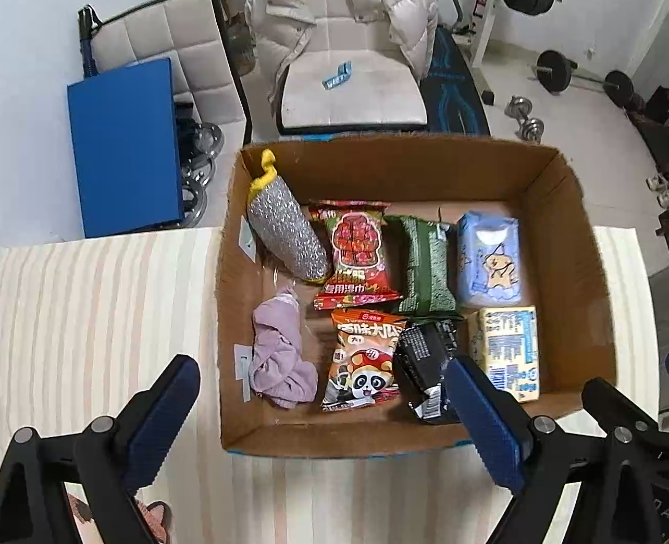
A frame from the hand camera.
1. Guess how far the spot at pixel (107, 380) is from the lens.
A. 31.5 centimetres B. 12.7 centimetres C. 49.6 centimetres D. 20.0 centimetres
A.
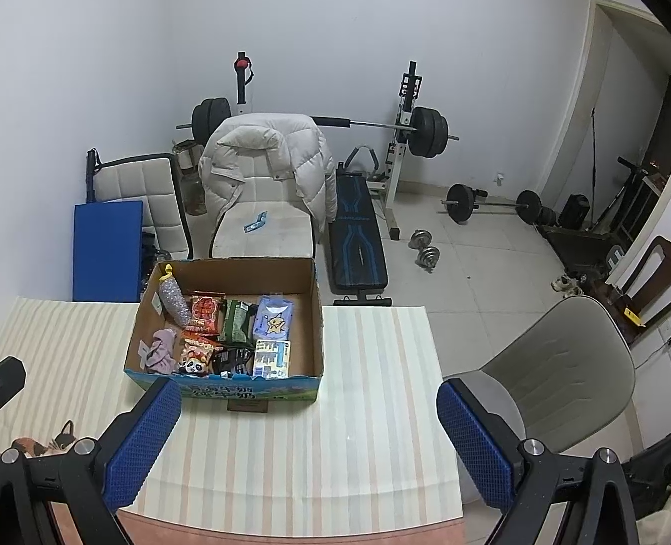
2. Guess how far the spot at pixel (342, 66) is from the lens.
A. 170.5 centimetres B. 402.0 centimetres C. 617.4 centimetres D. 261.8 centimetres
A.
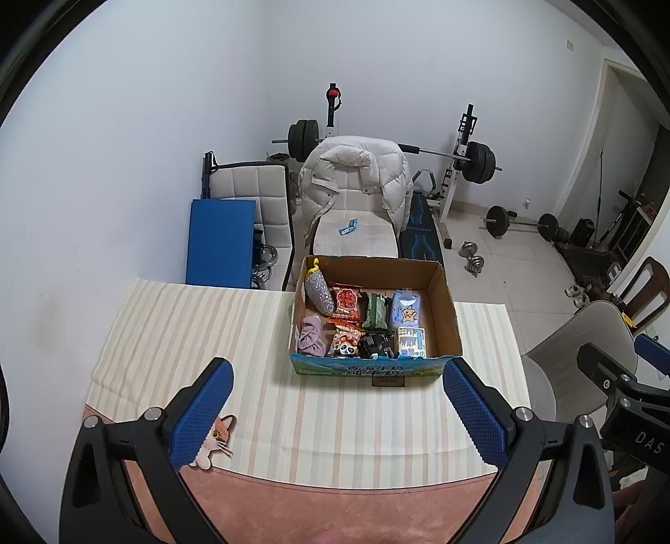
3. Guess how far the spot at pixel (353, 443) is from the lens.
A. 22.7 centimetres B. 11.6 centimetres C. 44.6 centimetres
C.
